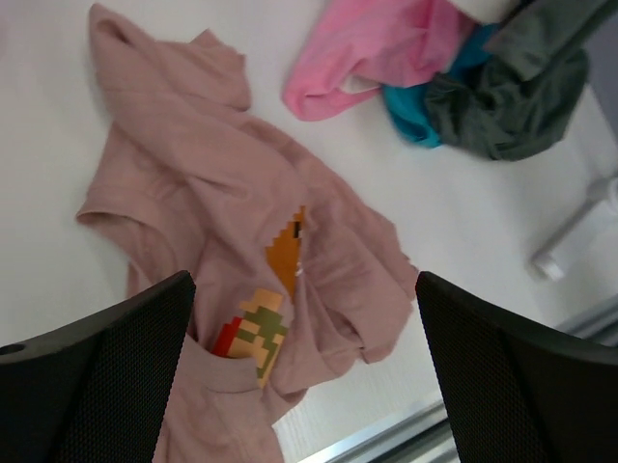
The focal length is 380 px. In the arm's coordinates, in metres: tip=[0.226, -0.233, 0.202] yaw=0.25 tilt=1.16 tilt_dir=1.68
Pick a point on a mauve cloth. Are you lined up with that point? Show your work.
Mauve cloth: pixel (198, 183)
Going straight down, the gripper lands at: (247, 309)
Offset right in the image ≈ -0.043 m
Offset up in the image ≈ 0.089 m
Image right, in the arm's axes = (cos(yaw), sin(yaw)) = (cos(0.25), sin(0.25)) = (0.969, 0.247)
Image up, in the arm's axes = (-sin(yaw), cos(yaw)) = (-0.247, 0.969)
Move = offset right × image right + offset up × image up = -0.043 × (0.969, 0.247) + 0.089 × (-0.247, 0.969) = (-0.064, 0.076) m
Goal = tip + move = (0.226, -0.233) + (-0.064, 0.076) = (0.162, -0.157) m
Distance to move = √((-0.064)² + 0.076²) = 0.099 m
Lined up (within 0.02 m)? 0.099 ≥ 0.02, so no
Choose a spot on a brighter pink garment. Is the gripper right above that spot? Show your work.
Brighter pink garment: pixel (391, 42)
Going straight down, the gripper lands at: (247, 309)
Offset right in the image ≈ 0.126 m
Offset up in the image ≈ 0.265 m
Image right, in the arm's axes = (cos(yaw), sin(yaw)) = (cos(0.25), sin(0.25)) = (0.969, 0.247)
Image up, in the arm's axes = (-sin(yaw), cos(yaw)) = (-0.247, 0.969)
Move = offset right × image right + offset up × image up = 0.126 × (0.969, 0.247) + 0.265 × (-0.247, 0.969) = (0.057, 0.288) m
Goal = tip + move = (0.226, -0.233) + (0.057, 0.288) = (0.283, 0.055) m
Distance to move = √(0.057² + 0.288²) = 0.294 m
Lined up (within 0.02 m)? 0.294 ≥ 0.02, so no
